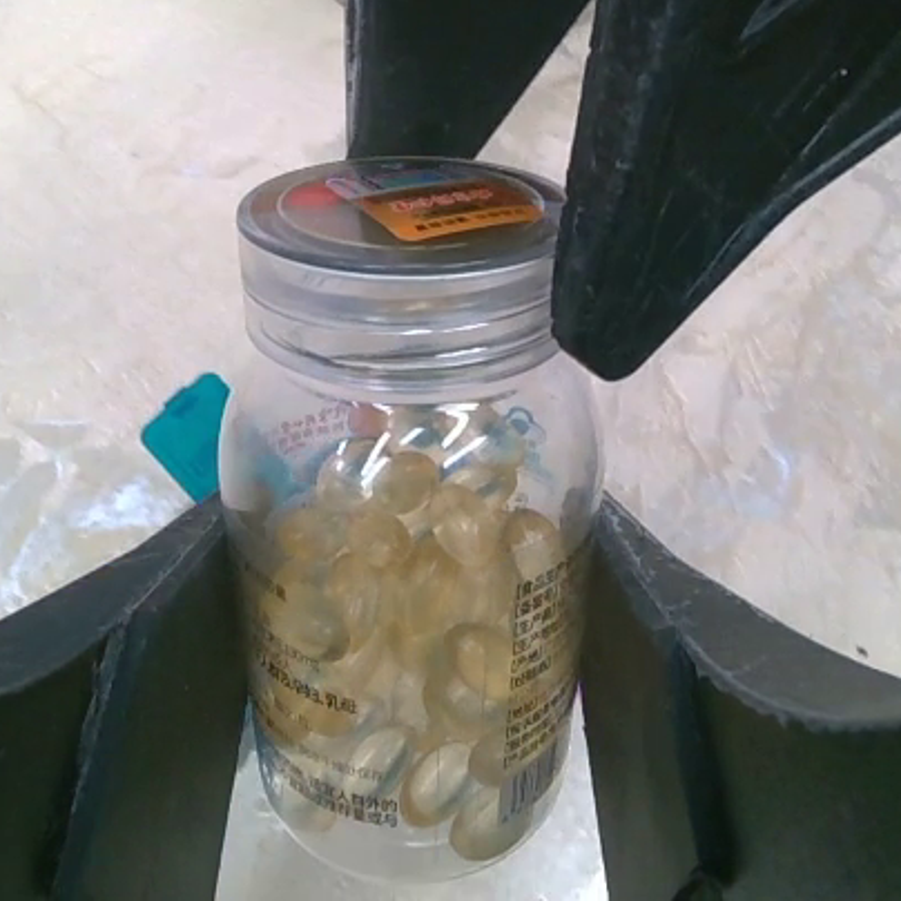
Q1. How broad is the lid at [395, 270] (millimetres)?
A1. 32 mm

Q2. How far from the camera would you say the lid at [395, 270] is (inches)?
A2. 3.3 in

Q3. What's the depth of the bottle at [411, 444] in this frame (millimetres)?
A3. 92 mm

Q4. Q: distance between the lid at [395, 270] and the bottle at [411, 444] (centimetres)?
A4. 2.0 cm

